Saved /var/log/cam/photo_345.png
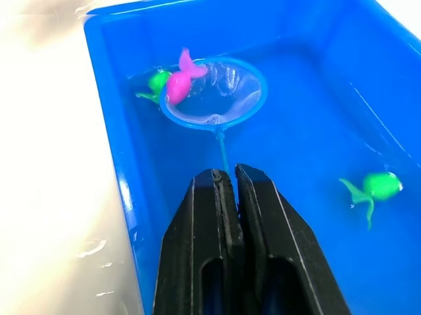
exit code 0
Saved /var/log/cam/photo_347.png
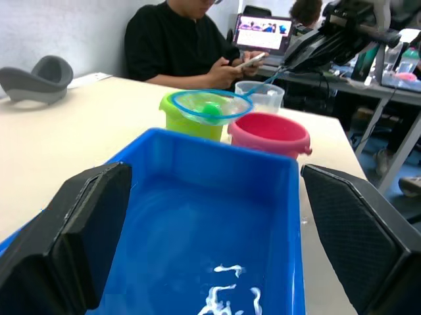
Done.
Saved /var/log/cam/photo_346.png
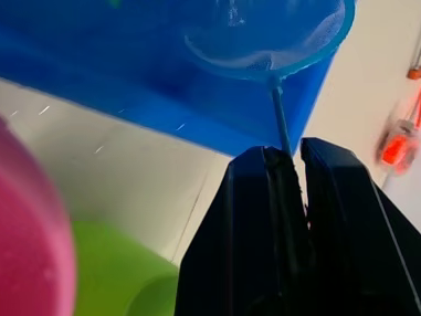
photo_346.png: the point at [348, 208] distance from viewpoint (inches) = 2.6
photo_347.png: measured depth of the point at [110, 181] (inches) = 3.0
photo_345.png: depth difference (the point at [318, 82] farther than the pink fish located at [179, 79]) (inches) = 1.7
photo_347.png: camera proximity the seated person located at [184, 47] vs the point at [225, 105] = point at [225, 105]
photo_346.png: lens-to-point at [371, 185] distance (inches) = 2.8
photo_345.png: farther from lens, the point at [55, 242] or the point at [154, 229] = point at [55, 242]
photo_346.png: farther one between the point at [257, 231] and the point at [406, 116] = point at [406, 116]
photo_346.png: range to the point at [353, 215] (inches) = 2.6
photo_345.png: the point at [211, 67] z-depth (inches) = 7.4
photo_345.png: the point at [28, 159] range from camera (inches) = 8.5
